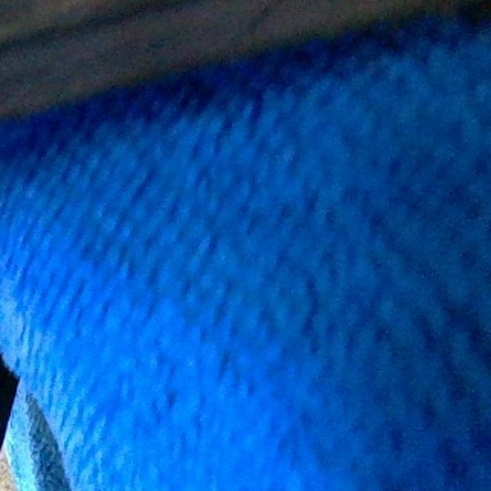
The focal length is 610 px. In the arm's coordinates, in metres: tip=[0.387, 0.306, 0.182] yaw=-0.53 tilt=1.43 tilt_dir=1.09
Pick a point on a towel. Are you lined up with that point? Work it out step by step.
Towel: at (365, 319)
Where the gripper would land if lowered vertically: (260, 308)
Gap right in the image ≈ 0.017 m
Gap up in the image ≈ -0.031 m
Image right, in the arm's axes = (cos(yaw), sin(yaw)) = (cos(-0.53), sin(-0.53)) = (0.863, -0.506)
Image up, in the arm's axes = (-sin(yaw), cos(yaw)) = (0.506, 0.863)
Move = gap right × image right + gap up × image up = 0.017 × (0.863, -0.506) + (-0.031) × (0.506, 0.863) = (-0.001, -0.035) m
Goal = tip + move = (0.387, 0.306) + (-0.001, -0.035) = (0.386, 0.271) m
Length of the move = √((-0.001)² + (-0.035)²) = 0.035 m
Lined up (within 0.02 m)? 0.035 ≥ 0.02, so no
